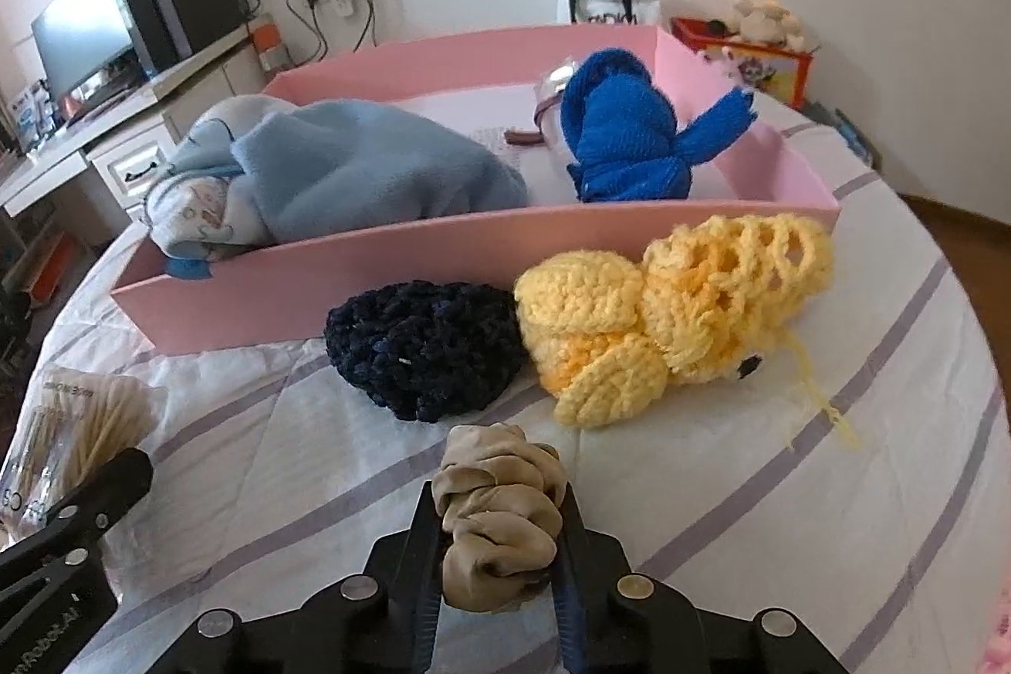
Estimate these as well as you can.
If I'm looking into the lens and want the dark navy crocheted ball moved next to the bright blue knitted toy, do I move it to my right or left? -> left
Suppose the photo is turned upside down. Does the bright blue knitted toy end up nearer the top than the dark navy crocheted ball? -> no
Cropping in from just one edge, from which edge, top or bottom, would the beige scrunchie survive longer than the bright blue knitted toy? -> top
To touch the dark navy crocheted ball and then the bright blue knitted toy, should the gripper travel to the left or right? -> right
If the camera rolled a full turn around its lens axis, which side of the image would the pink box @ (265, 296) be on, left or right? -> left
